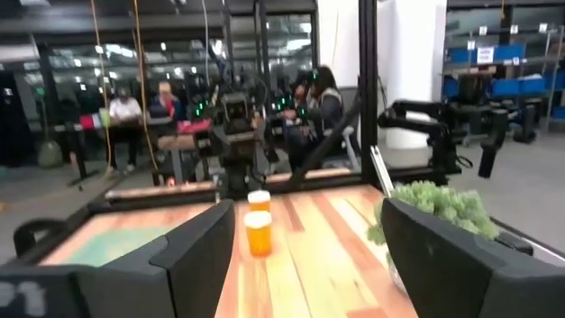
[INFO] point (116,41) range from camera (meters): 3.9
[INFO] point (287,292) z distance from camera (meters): 0.4
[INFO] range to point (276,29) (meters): 4.0
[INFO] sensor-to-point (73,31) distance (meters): 3.9
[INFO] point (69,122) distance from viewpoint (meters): 4.1
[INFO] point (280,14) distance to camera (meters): 4.0
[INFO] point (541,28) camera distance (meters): 4.3
